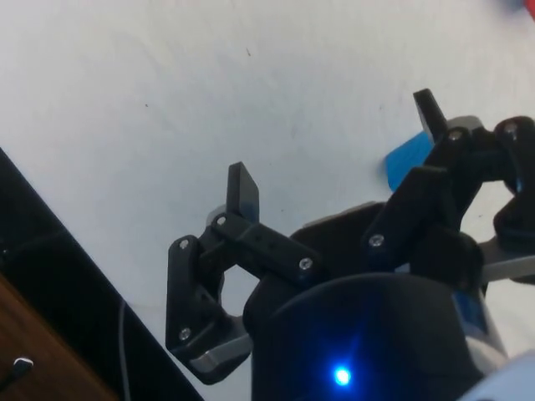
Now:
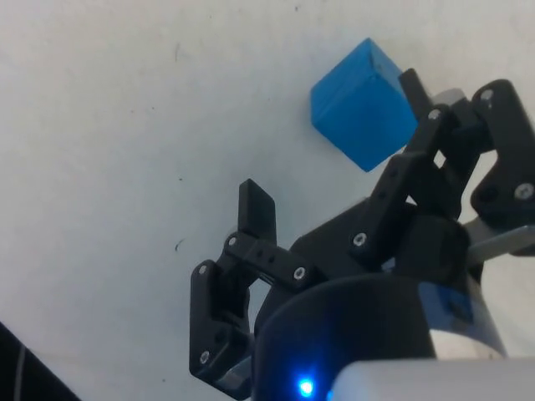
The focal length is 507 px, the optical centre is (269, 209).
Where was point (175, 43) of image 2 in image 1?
[293, 125]
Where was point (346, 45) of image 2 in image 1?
[413, 131]
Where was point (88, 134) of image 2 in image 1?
[221, 179]
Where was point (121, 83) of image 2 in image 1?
[251, 148]
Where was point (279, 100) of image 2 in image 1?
[361, 163]
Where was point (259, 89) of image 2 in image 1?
[348, 155]
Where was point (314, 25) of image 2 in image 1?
[392, 118]
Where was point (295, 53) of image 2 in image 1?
[376, 134]
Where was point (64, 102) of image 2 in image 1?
[209, 158]
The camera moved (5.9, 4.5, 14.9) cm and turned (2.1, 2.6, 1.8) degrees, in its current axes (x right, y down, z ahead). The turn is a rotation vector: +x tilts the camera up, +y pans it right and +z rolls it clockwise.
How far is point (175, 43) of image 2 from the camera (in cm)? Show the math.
In image 1: (293, 125)
Lens distortion: small
Corrected for the turn = (293, 125) rotated by (-2.1, -2.6, -1.8) degrees = (268, 144)
Parallax in y = 144 - 43 = 101 px
Pixels from centre = 144 - 209 = -65 px
Depth = (focal length × move down - pixels from centre × move ahead) / parallax = (507 × 4.5 - (-65) × 14.9) / 101 = (2281.5 - (-968.5)) / 101 = 3250 / 101 = 32.2 cm
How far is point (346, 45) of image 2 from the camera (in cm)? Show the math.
In image 1: (413, 131)
Lens distortion: small
Corrected for the turn = (413, 131) rotated by (-2.1, -2.6, -1.8) degrees = (386, 147)
Parallax in y = 147 - 45 = 102 px
Pixels from centre = 147 - 209 = -62 px
Depth = (focal length × move down - pixels from centre × move ahead) / parallax = (507 × 4.5 - (-62) × 14.9) / 102 = (2281.5 - (-923.8)) / 102 = 3205.3 / 102 = 31.4 cm
